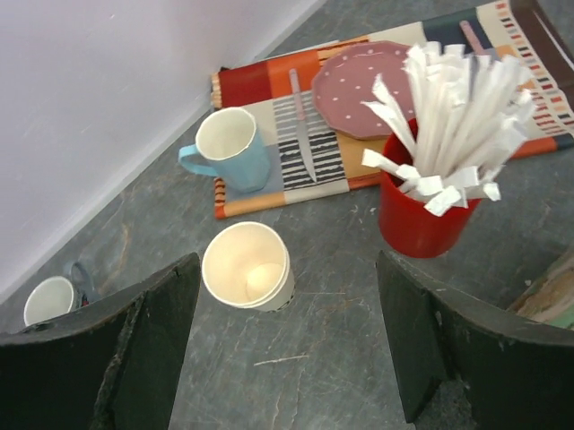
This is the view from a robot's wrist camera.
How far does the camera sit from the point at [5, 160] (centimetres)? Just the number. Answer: 47.5
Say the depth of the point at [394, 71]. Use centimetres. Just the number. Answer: 56.9
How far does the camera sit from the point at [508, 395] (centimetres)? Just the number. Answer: 6.0
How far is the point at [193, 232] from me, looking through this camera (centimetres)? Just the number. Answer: 53.3
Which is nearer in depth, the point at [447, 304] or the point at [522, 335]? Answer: point at [522, 335]
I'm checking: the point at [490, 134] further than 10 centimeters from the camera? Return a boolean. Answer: true
